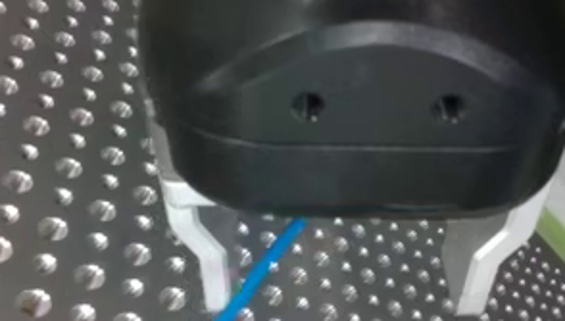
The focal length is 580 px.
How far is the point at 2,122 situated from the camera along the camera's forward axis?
0.656ft

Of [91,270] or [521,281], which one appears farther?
[521,281]

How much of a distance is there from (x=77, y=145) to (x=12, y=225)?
44mm

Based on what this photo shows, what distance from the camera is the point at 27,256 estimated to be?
0.176 meters

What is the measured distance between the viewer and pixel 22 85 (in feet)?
0.700

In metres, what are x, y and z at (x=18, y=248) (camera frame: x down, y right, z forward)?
(0.026, -0.078, 0.176)

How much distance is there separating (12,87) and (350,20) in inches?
6.69

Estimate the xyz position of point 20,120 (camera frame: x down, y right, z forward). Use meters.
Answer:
(-0.013, -0.088, 0.204)

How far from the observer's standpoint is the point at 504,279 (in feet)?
1.036

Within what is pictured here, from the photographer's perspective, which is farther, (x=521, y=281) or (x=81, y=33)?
(x=521, y=281)

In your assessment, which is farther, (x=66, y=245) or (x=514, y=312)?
(x=514, y=312)

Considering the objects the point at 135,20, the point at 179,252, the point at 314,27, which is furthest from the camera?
the point at 135,20

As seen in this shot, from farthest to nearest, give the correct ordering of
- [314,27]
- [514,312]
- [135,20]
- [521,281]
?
[521,281]
[514,312]
[135,20]
[314,27]

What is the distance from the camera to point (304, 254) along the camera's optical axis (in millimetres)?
240

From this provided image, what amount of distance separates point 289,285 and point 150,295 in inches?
2.28

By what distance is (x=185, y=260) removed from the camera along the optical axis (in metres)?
0.206

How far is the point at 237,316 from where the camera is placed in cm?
20.4

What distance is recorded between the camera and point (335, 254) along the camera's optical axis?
25.0 cm

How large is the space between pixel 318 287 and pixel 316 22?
6.79 inches

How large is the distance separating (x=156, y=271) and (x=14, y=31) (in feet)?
0.346

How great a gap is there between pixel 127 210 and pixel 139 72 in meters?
0.071

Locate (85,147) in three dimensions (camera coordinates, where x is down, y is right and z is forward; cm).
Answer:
(-0.4, -6.9, 21.2)

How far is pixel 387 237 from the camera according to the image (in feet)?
0.914
